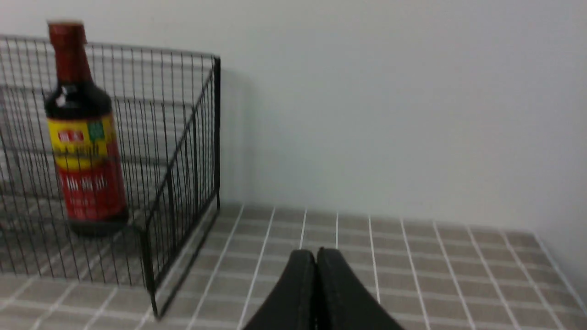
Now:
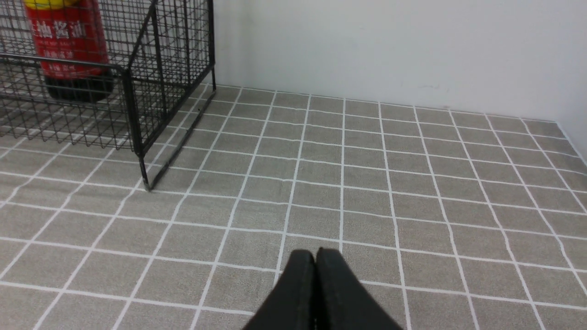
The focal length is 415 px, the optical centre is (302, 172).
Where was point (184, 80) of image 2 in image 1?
[192, 210]
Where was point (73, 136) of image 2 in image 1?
[90, 263]
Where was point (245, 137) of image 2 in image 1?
[245, 259]
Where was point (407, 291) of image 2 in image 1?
out of view
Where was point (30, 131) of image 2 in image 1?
[51, 259]
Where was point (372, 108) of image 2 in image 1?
[363, 222]
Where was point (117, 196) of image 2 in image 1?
[129, 326]
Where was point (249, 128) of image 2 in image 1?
[249, 249]
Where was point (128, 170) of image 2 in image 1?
[139, 300]
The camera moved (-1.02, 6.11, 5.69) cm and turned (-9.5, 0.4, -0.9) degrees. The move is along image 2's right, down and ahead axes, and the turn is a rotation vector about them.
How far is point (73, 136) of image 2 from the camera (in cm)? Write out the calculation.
In image 1: (90, 263)
Lens distortion: small
Corrected for the turn = (90, 263) rotated by (9.5, -0.4, 0.9) degrees = (90, 190)
Parallax in y = 190 - 136 = 54 px
Pixels from centre = 190 - 172 = 18 px
Depth = (focal length * move down - pixels from centre * move ahead) / parallax = (415 * 6.11 - 18 * 5.69) / 54 = (2535.65 - 102.42) / 54 = 2433.23 / 54 = 45.1 cm
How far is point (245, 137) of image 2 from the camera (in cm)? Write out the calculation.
In image 1: (245, 259)
Lens distortion: small
Corrected for the turn = (245, 259) rotated by (9.5, -0.4, 0.9) degrees = (242, 188)
Parallax in y = 188 - 137 = 51 px
Pixels from centre = 188 - 172 = 16 px
Depth = (focal length * move down - pixels from centre * move ahead) / parallax = (415 * 6.11 - 16 * 5.69) / 51 = (2535.65 - 91.04) / 51 = 2444.61 / 51 = 47.9 cm
